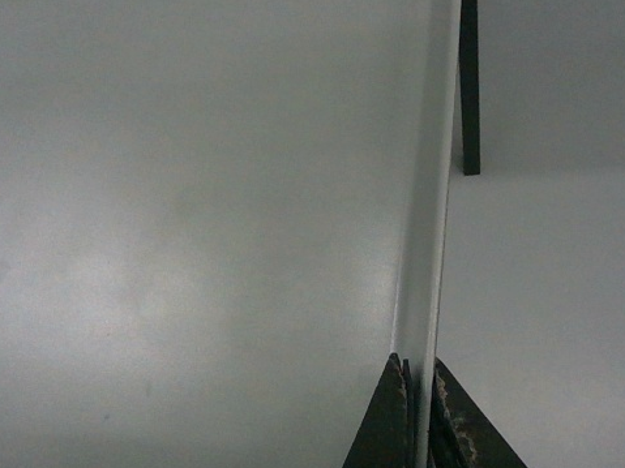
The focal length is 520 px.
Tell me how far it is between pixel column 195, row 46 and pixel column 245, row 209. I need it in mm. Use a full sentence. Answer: In the real scene, pixel column 195, row 46 and pixel column 245, row 209 are separated by 57 mm, point to point.
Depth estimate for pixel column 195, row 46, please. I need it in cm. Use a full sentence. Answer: Pixel column 195, row 46 has a depth from the camera of 15.4 cm.
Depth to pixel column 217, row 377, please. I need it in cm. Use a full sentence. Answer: From the viewpoint of this photo, pixel column 217, row 377 is 11.3 cm away.
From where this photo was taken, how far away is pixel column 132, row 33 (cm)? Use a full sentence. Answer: Measured from the camera, pixel column 132, row 33 is 16.2 cm away.
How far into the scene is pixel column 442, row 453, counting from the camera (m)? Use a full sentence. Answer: From where the picture was taken, pixel column 442, row 453 is about 0.075 m away.
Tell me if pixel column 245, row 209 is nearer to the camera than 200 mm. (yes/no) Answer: yes
